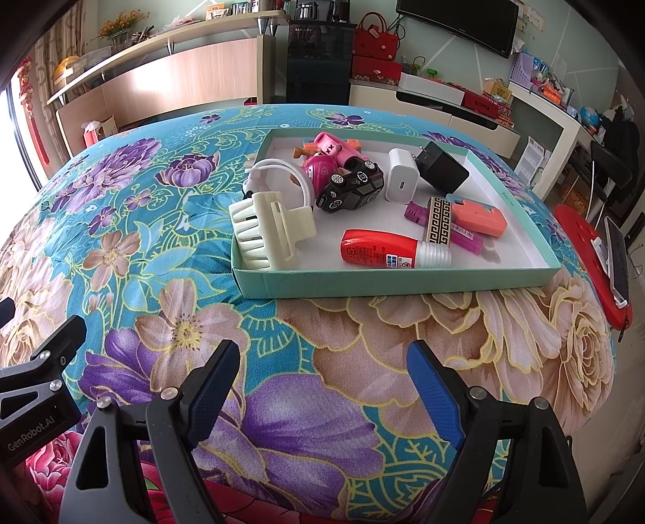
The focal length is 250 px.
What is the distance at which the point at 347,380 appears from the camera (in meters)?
0.131

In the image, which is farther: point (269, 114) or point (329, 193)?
point (269, 114)

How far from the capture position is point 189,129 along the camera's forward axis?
333mm

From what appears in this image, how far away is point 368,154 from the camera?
29.3cm

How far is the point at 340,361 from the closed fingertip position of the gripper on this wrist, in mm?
18

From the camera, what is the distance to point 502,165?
1.150ft

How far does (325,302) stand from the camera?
0.531ft

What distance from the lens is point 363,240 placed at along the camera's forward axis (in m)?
0.161

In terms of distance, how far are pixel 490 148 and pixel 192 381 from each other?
6.495ft

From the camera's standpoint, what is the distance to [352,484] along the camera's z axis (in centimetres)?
9.5

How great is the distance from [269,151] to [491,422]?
1.031ft

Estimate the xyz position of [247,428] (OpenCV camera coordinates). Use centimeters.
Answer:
(-3.9, 8.1, 11.1)

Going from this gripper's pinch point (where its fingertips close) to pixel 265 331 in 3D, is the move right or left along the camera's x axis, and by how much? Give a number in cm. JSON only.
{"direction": "left", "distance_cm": 3.5}

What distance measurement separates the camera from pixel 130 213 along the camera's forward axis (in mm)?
206

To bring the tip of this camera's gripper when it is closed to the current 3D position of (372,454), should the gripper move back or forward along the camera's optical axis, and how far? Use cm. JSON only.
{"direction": "back", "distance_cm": 2.3}

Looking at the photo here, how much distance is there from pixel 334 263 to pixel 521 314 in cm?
16.9

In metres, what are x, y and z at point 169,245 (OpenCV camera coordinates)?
(-0.130, -0.027, 0.182)

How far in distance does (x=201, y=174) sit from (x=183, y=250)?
130 mm

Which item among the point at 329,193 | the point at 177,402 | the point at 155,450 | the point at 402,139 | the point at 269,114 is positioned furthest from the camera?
the point at 269,114

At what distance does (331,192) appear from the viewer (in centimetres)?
18.8

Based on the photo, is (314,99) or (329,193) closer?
(329,193)

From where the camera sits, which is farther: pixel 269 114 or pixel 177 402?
pixel 269 114

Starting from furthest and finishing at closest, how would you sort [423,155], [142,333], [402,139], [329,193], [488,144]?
1. [488,144]
2. [402,139]
3. [423,155]
4. [329,193]
5. [142,333]

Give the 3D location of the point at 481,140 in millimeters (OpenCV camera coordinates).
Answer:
(1100, -935, 1238)

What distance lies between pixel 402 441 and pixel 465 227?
0.193 metres

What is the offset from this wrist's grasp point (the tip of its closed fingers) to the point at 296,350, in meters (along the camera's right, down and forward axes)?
(-0.016, 0.007, 0.011)

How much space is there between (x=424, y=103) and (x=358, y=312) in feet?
4.967
